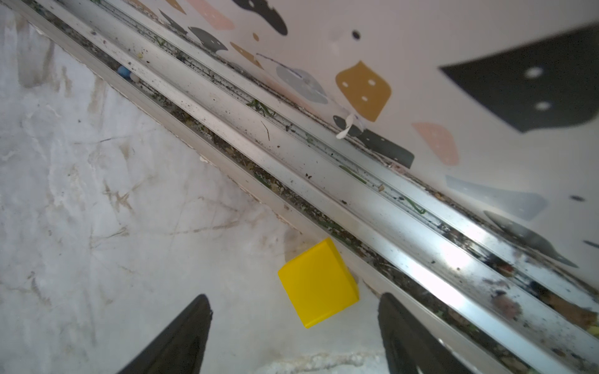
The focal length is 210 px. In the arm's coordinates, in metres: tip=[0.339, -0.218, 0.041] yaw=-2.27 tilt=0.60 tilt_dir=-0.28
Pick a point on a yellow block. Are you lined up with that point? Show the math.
Yellow block: pixel (317, 279)
Going straight down, the gripper lands at: (297, 296)
Gap right in the image ≈ 0.010 m
Gap up in the image ≈ 0.008 m
Image right, in the arm's axes = (cos(yaw), sin(yaw)) = (cos(-2.27), sin(-2.27)) = (-0.644, -0.765)
Image up, in the arm's axes = (-sin(yaw), cos(yaw)) = (0.765, -0.644)
Move = gap right × image right + gap up × image up = 0.010 × (-0.644, -0.765) + 0.008 × (0.765, -0.644) = (0.000, -0.013) m
Goal = tip + move = (0.339, -0.218) + (0.000, -0.013) = (0.339, -0.231) m
Length of the move = √(0.000² + (-0.013)²) = 0.013 m
Lined up (within 0.02 m)? 0.013 < 0.02, so yes
